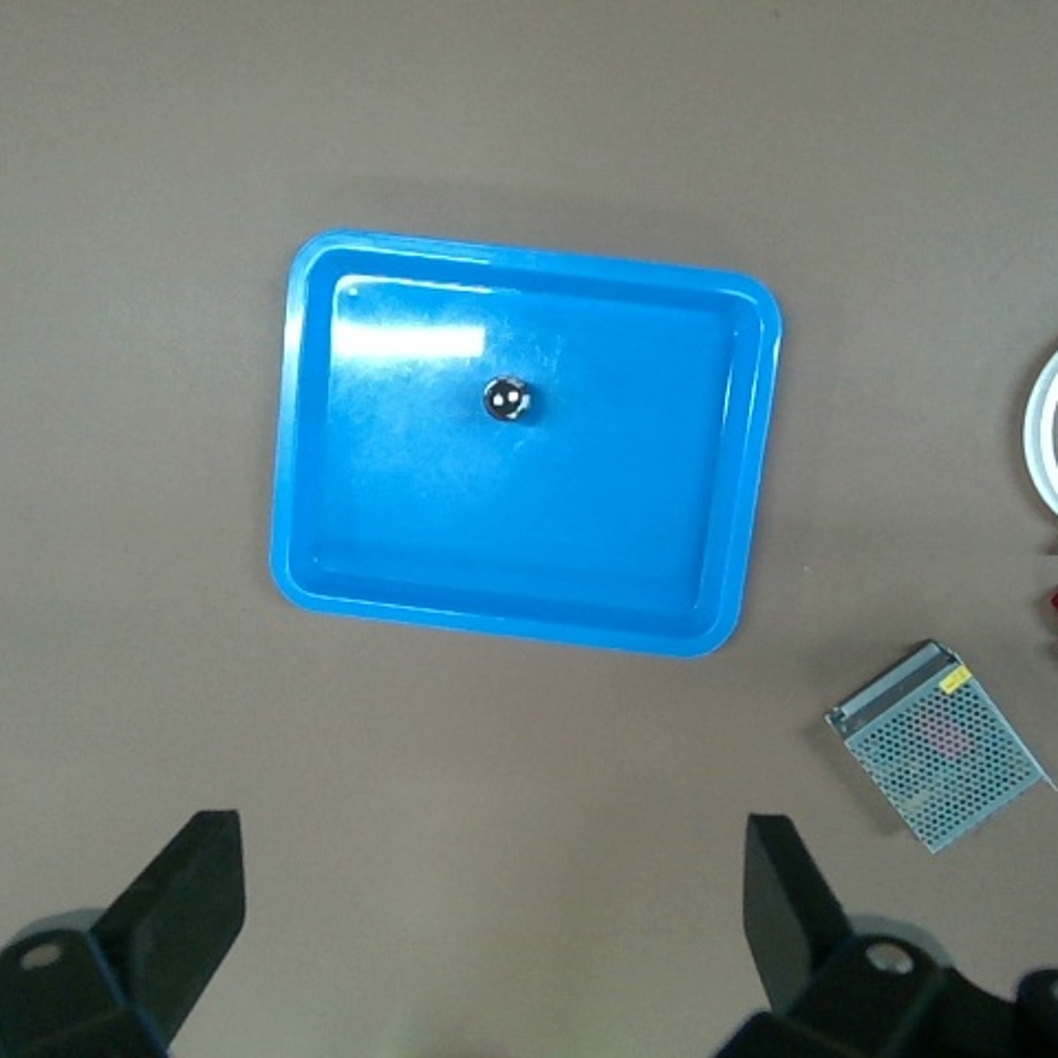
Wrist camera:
Operator: Any idea how wide the blue tray is?
(1) 478 mm
(2) 234 mm
(3) 163 mm
(4) 334 mm
Robot: 4
Operator: So how far away from us is the blue tray in this picture?
(1) 324 mm
(2) 2206 mm
(3) 614 mm
(4) 1164 mm
Robot: 3
